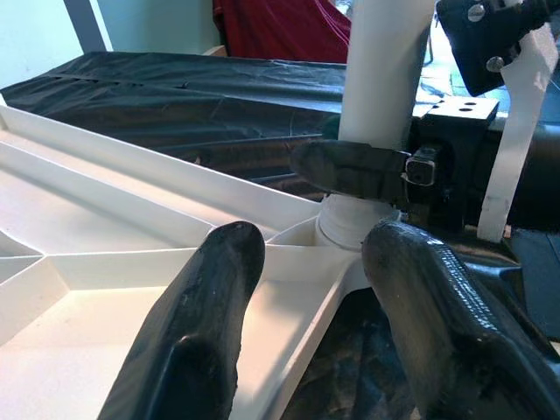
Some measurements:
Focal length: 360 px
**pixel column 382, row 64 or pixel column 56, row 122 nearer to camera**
Looks like pixel column 382, row 64.

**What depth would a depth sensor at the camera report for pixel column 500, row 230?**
It's roughly 0.143 m from the lens.

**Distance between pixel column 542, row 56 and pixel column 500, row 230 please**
Best guess: 0.065 m.

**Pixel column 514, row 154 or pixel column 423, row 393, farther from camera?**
Pixel column 514, row 154 is farther.

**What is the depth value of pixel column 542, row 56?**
Roughly 0.119 m.

